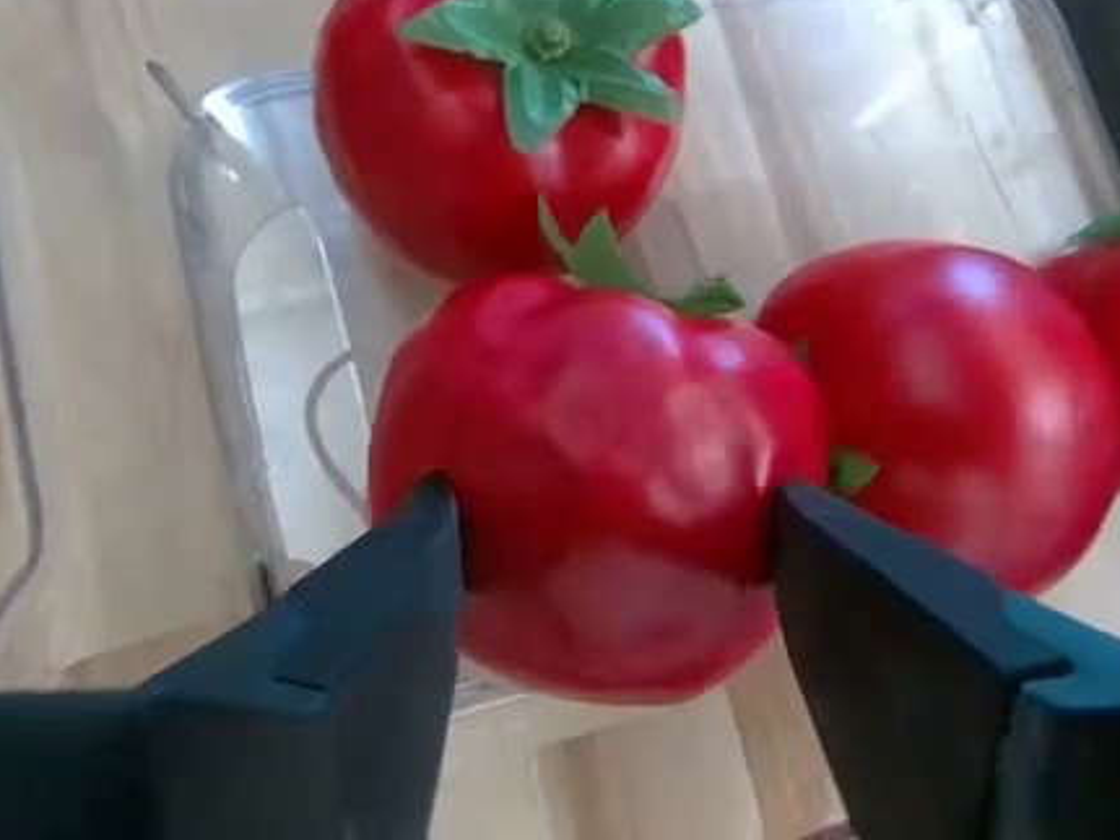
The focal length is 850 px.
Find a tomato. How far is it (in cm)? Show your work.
Position in the image: (957, 362)
Edge pixels: (769, 295), (1116, 478)
Apparent size = √((1116 - 769)² + (478 - 295)²) = 392 px
True size ≈ 6.3 cm
Distance from the camera = focal length × true size / apparent size = 850 × 6.3 / 392 = 13.7 cm
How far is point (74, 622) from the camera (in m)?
0.170
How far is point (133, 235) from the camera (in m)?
0.184
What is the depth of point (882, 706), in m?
0.077
